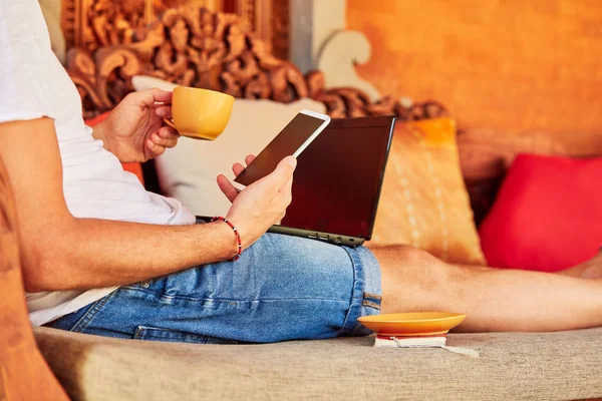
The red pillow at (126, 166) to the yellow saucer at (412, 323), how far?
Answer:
0.65 meters
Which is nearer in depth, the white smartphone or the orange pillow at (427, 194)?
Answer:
the white smartphone
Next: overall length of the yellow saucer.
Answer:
0.13 meters
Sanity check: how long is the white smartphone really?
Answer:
0.16 meters
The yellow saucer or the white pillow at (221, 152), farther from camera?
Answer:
the white pillow
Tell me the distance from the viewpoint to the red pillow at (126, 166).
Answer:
1.89 meters
